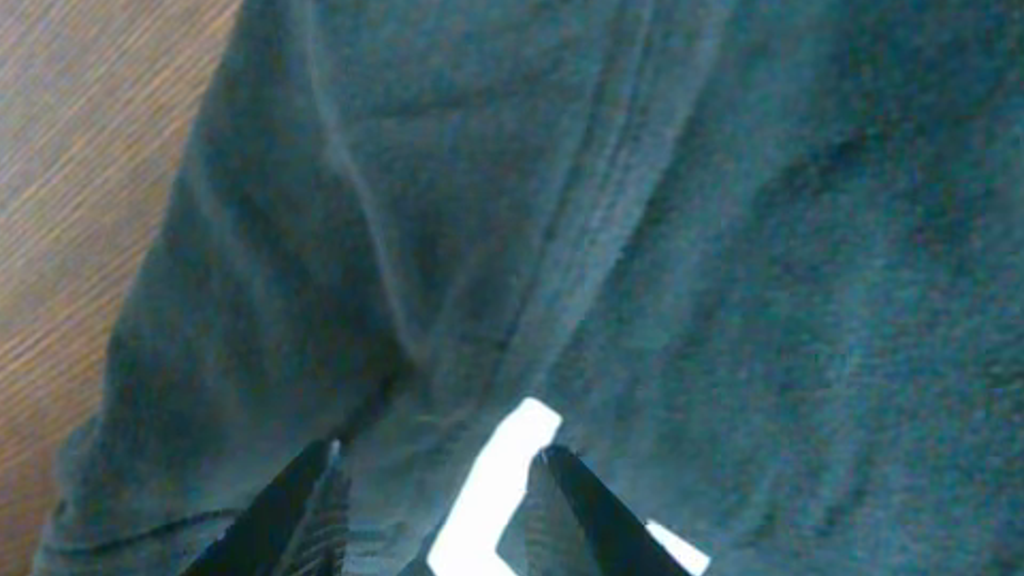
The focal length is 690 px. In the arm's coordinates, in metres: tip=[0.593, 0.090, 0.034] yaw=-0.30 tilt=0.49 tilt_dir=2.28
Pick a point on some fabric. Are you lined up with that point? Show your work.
Fabric: at (656, 158)
Going straight down, the gripper lands at: (506, 391)
Error right in the picture ~ 0.023 m
Error up in the picture ~ 0.042 m
Picture right, in the arm's axes = (cos(yaw), sin(yaw)) = (cos(-0.30), sin(-0.30)) = (0.955, -0.296)
Picture up, in the arm's axes = (-sin(yaw), cos(yaw)) = (0.296, 0.955)
Move = error right * picture right + error up * picture up = 0.023 * (0.955, -0.296) + 0.042 * (0.296, 0.955) = (0.034, 0.033) m
Goal = tip + move = (0.593, 0.090) + (0.034, 0.033) = (0.627, 0.123) m
Length of the move = sqrt(0.034**2 + 0.033**2) = 0.047 m
Lined up (within 0.02 m)? 0.047 >= 0.02, so no
